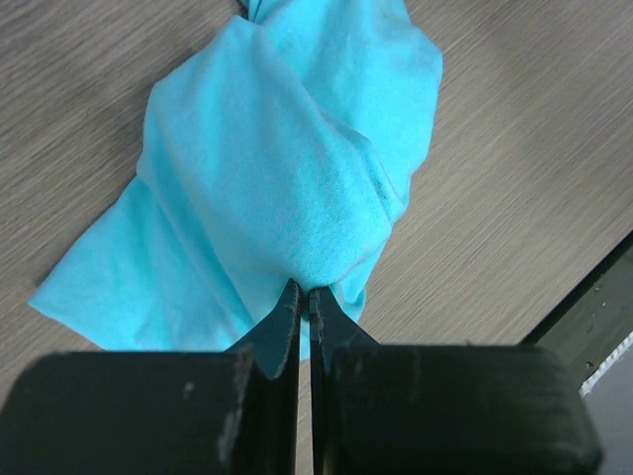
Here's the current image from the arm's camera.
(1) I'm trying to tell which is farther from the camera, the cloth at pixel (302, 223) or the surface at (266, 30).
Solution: the surface at (266, 30)
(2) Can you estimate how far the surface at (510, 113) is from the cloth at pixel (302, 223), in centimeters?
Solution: 25.5 cm
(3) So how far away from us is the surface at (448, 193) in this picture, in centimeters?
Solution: 30.7 cm
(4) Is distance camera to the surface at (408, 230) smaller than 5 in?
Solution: no
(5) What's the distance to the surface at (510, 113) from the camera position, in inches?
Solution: 12.3 in
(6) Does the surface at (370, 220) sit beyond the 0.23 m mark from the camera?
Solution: no
